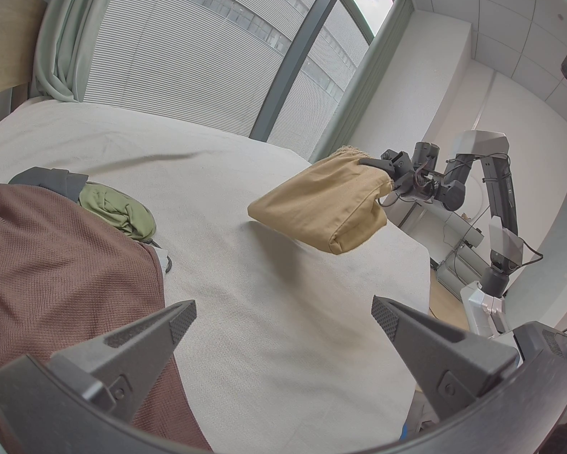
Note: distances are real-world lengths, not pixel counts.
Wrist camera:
What's the as-the-crow-flies distance from the spot at (136, 65) to the spot at (139, 98)? Roughly is fine.
Answer: Around 20 centimeters.
Range to the spot at (431, 82)? Roughly is fine.
Answer: I'd say 135 centimeters.
What's the distance between the spot at (431, 82) and the spot at (252, 318)? Roughly is fine.
Answer: Estimated: 265 centimeters.
Work out how much farther the spot at (252, 318) lies from the camera than the spot at (214, 373) does. Roughly is fine.
Answer: 8 centimeters, approximately.
Quick one: how much further out is the spot at (228, 82) than the spot at (252, 241)? Roughly is fine.
Answer: by 67 centimeters
camera to the spot at (139, 98) distance pls
Roughly is fine.
Answer: I'd say 75 centimeters.
What depth does the camera see the spot at (136, 65) at? Roughly is fine.
Answer: Close to 61 centimeters.
